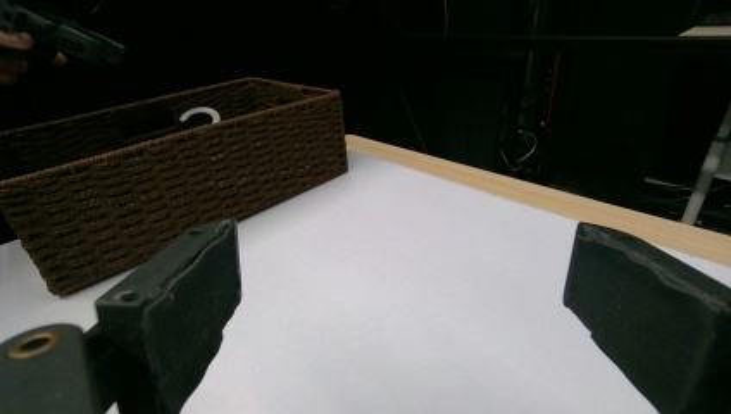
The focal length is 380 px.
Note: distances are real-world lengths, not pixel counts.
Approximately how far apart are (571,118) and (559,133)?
0.093 meters

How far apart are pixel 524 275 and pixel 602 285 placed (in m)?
0.281

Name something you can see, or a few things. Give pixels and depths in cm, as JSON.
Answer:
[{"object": "basket", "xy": [174, 192], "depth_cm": 40.9}, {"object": "hook", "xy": [202, 109], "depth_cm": 64.0}]

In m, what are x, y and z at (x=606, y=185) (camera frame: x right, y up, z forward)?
(0.934, 0.083, 1.442)

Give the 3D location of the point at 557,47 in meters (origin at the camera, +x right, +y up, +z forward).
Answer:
(0.501, 0.414, 0.967)

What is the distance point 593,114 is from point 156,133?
1.436 m

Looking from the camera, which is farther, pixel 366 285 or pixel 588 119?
pixel 588 119

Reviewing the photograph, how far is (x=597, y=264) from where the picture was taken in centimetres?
8.1

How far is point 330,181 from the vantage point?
1.801 ft

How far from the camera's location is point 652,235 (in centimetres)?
39.9

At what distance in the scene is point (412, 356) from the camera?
27.7cm

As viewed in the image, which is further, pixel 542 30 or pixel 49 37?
pixel 542 30

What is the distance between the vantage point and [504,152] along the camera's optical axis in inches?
61.65

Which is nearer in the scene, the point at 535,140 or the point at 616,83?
the point at 616,83

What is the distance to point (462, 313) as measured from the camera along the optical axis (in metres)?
0.309

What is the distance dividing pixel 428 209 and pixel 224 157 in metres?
0.248

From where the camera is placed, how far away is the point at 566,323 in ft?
0.946

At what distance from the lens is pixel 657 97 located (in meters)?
1.190
